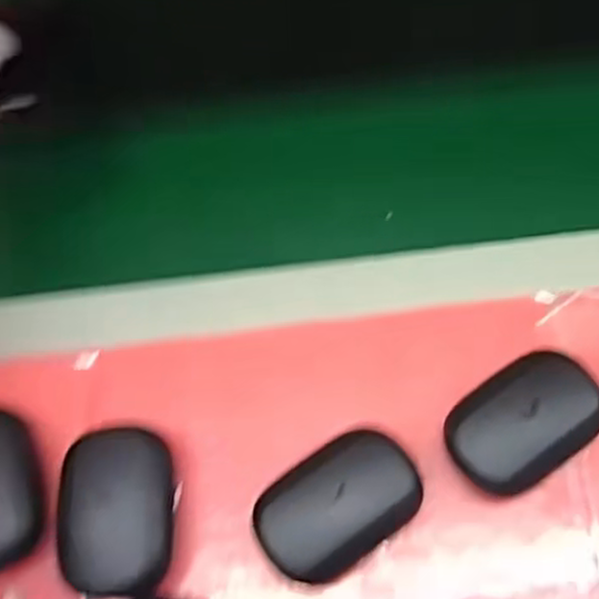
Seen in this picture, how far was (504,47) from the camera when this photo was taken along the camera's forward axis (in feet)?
2.786

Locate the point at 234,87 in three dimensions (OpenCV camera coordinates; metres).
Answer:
(-0.074, -0.250, 0.908)

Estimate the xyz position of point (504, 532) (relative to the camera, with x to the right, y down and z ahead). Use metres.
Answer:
(0.108, 0.123, 0.391)

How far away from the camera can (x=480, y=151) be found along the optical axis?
885mm

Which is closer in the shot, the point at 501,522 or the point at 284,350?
the point at 501,522

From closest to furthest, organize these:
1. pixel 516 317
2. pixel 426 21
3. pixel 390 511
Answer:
pixel 390 511, pixel 516 317, pixel 426 21

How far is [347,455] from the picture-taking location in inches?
15.17

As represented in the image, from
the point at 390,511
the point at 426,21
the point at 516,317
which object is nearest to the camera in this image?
the point at 390,511

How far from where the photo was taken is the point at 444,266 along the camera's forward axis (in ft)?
1.825

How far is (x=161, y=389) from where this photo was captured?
17.91 inches

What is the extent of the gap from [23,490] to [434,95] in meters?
0.663

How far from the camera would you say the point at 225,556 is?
40.7 cm

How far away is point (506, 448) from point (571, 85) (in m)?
0.590

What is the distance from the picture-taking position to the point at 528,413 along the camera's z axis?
14.79 inches

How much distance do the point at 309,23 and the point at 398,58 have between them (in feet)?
0.363

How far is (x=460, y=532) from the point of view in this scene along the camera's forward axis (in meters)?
0.394

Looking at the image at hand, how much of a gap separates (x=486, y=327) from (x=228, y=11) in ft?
1.925

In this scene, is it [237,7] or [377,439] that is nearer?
[377,439]

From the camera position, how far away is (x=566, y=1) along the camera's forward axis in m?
0.807

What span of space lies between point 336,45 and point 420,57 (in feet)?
0.330

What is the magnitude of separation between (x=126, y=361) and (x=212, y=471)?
86mm

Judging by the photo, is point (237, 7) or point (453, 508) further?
point (237, 7)

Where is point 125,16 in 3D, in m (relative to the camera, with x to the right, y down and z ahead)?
(-0.182, -0.301, 0.835)
